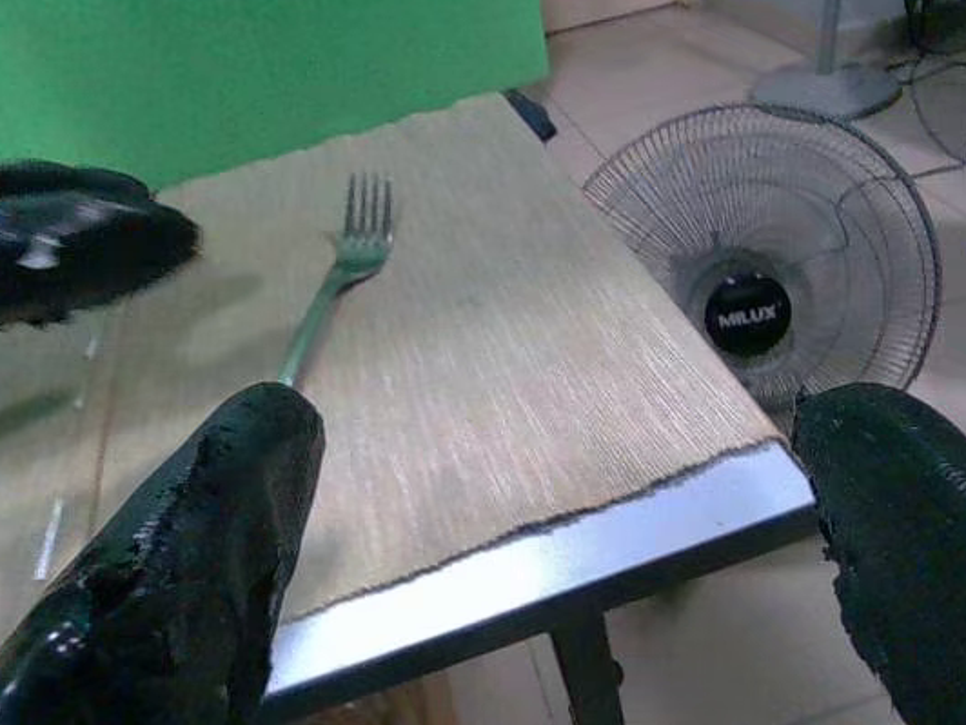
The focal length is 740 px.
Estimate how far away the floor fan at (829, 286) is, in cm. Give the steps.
Real size ≈ 37.1 cm
Edge pixels: (688, 113), (909, 383)
Size in pixels = sqrt((909 - 688)^2 + (383 - 113)^2) = 349 px
Distance from the camera = focal length * real size / size in pixels = 740 * 37.1 / 349 = 78.7 cm
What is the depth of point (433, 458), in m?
0.229
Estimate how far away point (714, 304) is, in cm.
73.9
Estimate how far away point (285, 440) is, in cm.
8.6
